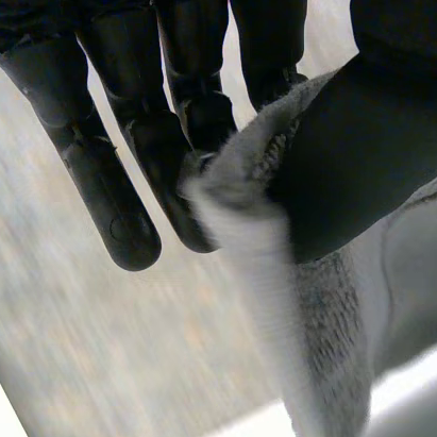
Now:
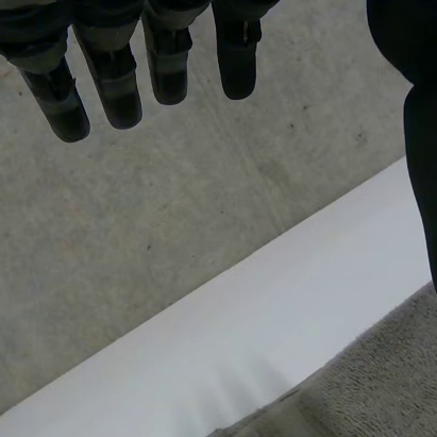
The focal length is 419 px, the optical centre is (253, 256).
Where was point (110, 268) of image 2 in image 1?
[229, 352]
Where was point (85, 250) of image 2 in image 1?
[208, 330]
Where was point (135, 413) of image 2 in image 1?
out of view
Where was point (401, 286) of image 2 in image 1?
out of view
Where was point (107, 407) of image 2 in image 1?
out of view
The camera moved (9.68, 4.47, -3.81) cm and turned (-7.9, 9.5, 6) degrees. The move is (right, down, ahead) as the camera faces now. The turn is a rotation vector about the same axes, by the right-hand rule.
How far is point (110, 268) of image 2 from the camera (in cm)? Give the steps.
Match in image 1: (229, 352)
Lens distortion: small
With the camera's turn undone = (229, 352) rotated by (7.9, -9.5, -6) degrees = (167, 300)
Shift in x = 167 - 110 = 57 px
Pixels from centre = 167 - 253 = -86 px
Depth = (focal length · move right - pixels from centre · move ahead) / shift = (419 · 9.68 - (-86) · (-3.81)) / 57 = (4055.92 - 327.66) / 57 = 3728.26 / 57 = 65.4 cm
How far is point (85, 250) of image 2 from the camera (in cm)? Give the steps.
Match in image 1: (208, 330)
Lens distortion: small
With the camera's turn undone = (208, 330) rotated by (7.9, -9.5, -6) degrees = (142, 281)
Shift in x = 142 - 85 = 57 px
Pixels from centre = 142 - 253 = -111 px
Depth = (focal length · move right - pixels from centre · move ahead) / shift = (419 · 9.68 - (-111) · (-3.81)) / 57 = (4055.92 - 422.91) / 57 = 3633.01 / 57 = 63.7 cm
